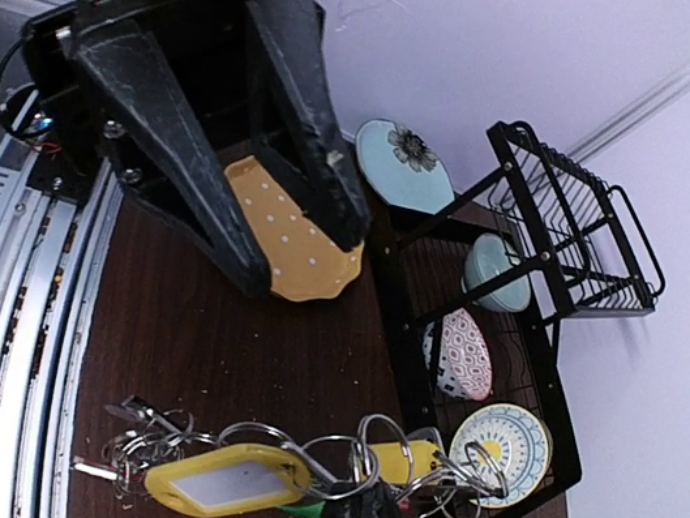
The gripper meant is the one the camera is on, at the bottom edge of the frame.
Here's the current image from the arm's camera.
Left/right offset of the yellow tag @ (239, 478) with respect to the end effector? Around 27 mm to the left.
